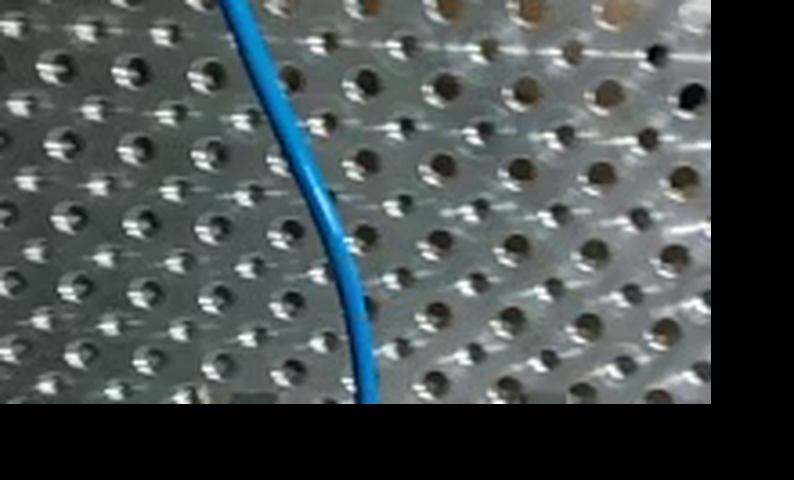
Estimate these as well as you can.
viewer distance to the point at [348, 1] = 0.27 m
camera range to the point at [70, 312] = 0.31 m
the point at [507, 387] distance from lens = 0.30 m
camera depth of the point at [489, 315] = 0.29 m
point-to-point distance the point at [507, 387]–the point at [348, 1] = 0.11 m
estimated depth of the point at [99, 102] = 0.29 m
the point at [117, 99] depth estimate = 0.29 m
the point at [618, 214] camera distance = 0.27 m
